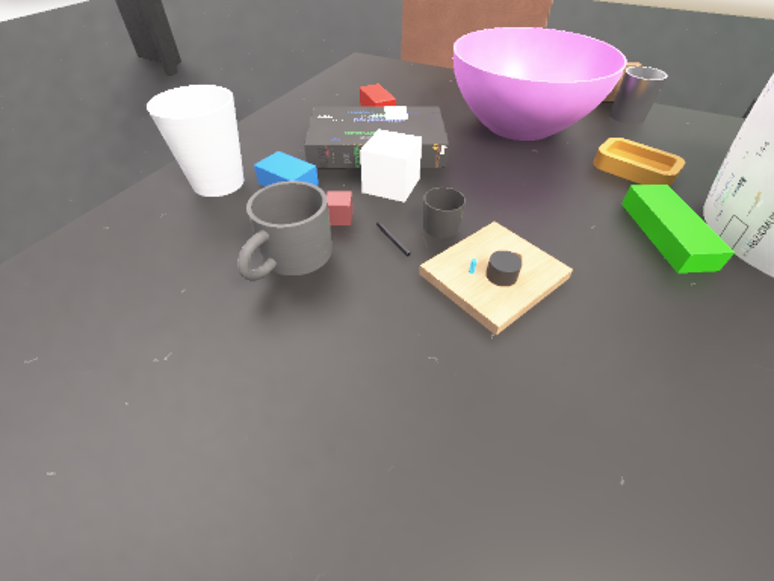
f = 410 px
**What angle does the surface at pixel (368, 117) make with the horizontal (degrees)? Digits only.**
0

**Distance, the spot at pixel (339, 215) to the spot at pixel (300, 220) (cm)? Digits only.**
4.1

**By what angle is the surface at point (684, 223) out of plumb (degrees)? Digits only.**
90

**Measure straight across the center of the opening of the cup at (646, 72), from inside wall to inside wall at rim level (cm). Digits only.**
5.0

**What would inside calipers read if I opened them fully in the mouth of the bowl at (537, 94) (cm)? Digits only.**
21.3

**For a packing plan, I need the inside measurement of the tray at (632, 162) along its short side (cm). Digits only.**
4.1

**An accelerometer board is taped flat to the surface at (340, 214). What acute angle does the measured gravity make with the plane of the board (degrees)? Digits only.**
1

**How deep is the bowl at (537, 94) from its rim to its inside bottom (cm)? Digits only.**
9.6

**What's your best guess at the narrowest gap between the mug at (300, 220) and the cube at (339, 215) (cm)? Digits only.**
1.4

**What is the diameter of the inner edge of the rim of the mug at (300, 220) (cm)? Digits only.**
6.3

